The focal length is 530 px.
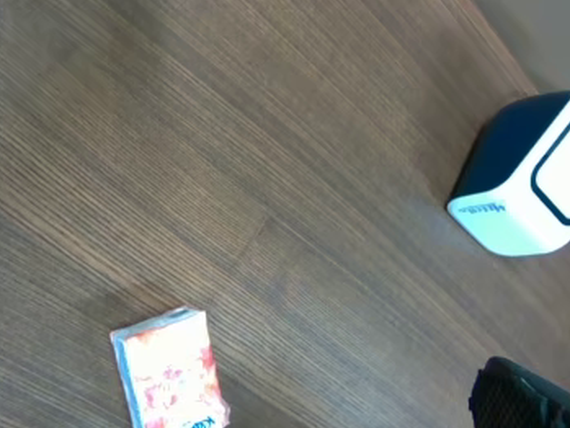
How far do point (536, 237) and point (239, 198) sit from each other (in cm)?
24.5

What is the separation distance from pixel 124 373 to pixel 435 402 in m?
0.273

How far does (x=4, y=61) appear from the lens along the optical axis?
0.268 m

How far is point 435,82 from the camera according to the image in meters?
0.460

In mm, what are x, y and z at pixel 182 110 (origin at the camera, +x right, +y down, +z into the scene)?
(-66, -66, 328)

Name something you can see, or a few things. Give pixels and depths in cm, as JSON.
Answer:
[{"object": "scanner", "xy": [547, 173], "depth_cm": 42.3}]

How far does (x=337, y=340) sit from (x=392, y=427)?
9.1cm

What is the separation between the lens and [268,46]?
1.204 feet

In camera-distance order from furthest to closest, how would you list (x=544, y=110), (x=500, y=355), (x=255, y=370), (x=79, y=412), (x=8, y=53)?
(x=500, y=355) > (x=544, y=110) > (x=255, y=370) > (x=79, y=412) > (x=8, y=53)

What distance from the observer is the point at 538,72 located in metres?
0.538

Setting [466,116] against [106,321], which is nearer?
[106,321]

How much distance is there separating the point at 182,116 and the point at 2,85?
0.107m

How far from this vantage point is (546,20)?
49.2 cm

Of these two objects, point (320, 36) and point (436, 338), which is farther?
point (436, 338)

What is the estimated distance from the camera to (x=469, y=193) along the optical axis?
44.4 centimetres

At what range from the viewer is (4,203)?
26.8 centimetres

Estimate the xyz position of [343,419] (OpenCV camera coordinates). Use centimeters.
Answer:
(4.1, 15.0, 39.9)

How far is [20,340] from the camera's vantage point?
272 mm
